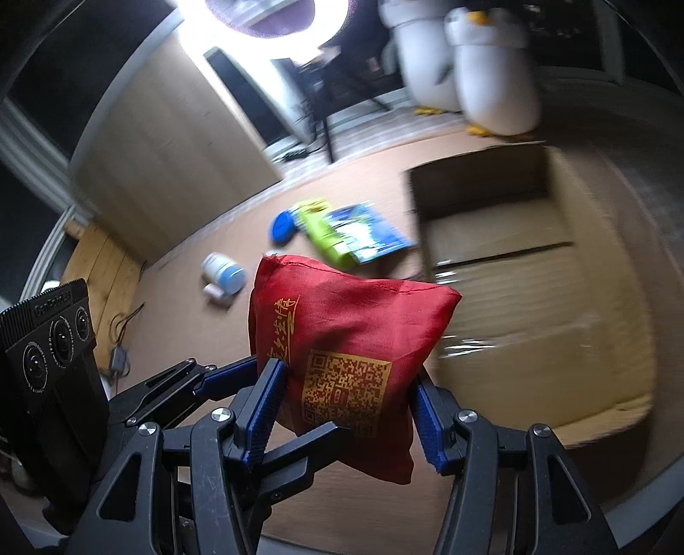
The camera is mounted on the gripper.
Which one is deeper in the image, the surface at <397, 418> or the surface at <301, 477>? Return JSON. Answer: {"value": "surface at <397, 418>"}
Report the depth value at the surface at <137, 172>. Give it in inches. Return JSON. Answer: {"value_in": 16.7}
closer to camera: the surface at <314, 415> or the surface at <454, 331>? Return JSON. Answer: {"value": "surface at <314, 415>"}
